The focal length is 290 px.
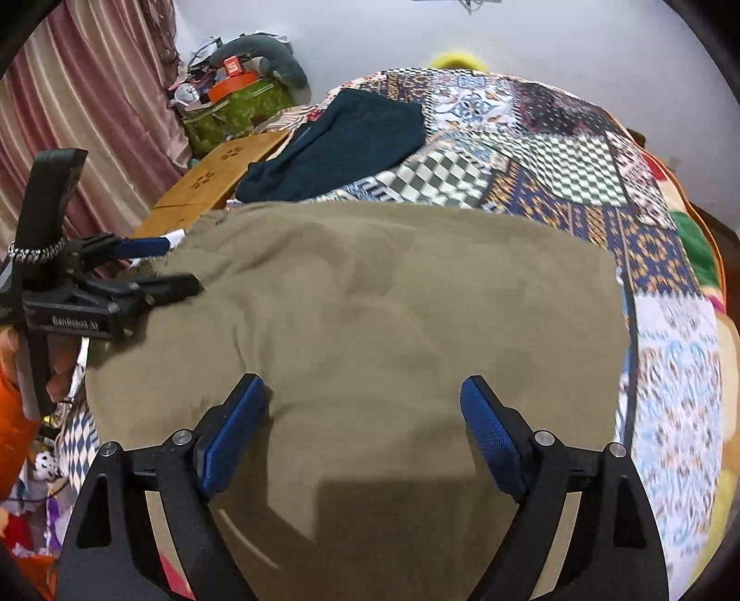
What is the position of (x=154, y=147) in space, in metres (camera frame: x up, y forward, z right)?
(0.916, 1.123, -1.190)

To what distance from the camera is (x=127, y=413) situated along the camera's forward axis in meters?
0.10

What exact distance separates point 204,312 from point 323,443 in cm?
10.4

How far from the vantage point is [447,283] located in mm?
164

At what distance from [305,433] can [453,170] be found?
11.20 inches

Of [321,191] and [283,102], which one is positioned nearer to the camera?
[321,191]

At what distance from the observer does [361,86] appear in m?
0.56

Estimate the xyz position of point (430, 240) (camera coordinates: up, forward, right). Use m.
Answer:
(0.045, 0.187, 0.047)

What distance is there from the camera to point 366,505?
89mm

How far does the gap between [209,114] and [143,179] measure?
515 millimetres

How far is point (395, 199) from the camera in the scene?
10.25 inches

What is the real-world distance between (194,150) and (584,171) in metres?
1.93

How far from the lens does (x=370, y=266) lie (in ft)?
0.54

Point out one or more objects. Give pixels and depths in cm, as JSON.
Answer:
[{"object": "pants", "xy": [370, 301], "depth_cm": 15.3}]

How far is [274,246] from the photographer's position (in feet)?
0.58

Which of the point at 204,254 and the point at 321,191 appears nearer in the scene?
the point at 204,254

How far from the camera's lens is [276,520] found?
8.3 cm

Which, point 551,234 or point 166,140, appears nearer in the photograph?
point 551,234
